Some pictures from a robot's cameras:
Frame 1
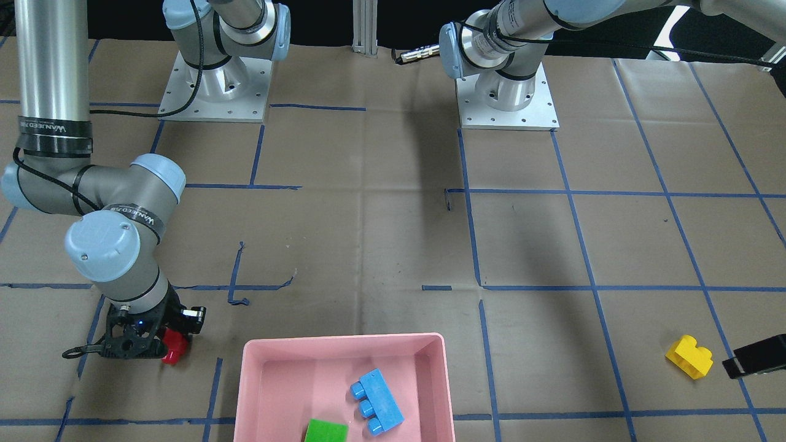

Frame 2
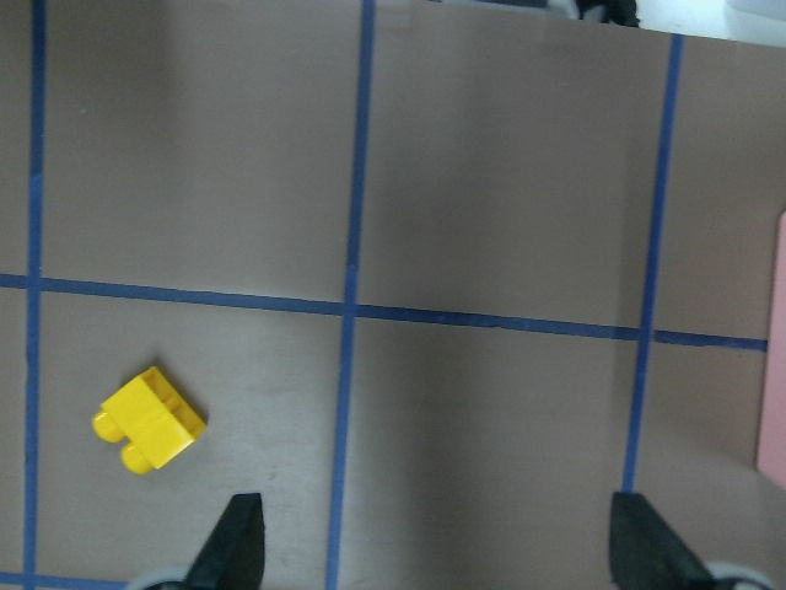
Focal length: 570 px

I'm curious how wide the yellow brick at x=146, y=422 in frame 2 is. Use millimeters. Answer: 63
